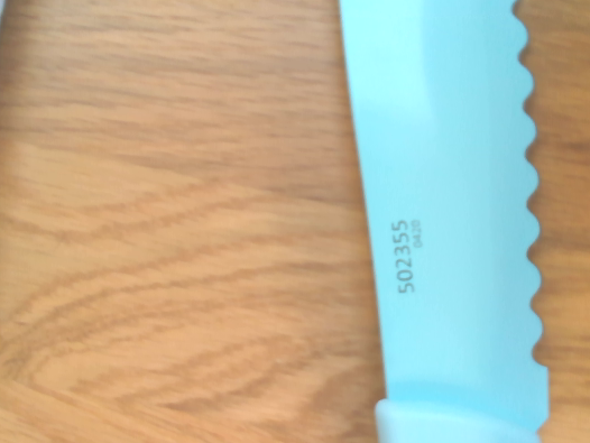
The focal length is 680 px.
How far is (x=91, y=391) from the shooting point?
15.3cm

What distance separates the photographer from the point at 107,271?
154 millimetres

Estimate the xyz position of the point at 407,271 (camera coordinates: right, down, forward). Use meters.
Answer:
(0.024, 0.011, 0.148)

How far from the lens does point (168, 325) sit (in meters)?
0.154

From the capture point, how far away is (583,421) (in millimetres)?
156

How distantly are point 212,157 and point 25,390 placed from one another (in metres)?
0.067

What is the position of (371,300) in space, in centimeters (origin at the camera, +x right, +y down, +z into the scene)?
(1.8, 1.8, 15.6)

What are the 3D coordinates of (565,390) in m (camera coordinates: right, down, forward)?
(0.061, 0.039, 0.156)

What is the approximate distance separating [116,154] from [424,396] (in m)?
0.086

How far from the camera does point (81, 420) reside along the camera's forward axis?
153 millimetres

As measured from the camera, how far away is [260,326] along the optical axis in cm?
15.5

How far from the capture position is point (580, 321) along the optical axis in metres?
0.157

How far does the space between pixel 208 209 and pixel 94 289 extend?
31 mm

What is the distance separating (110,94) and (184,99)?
1.7cm

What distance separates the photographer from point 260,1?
0.155 meters

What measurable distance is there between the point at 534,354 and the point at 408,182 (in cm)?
4.9

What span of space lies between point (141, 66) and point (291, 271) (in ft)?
0.189

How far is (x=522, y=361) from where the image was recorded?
14.8 centimetres
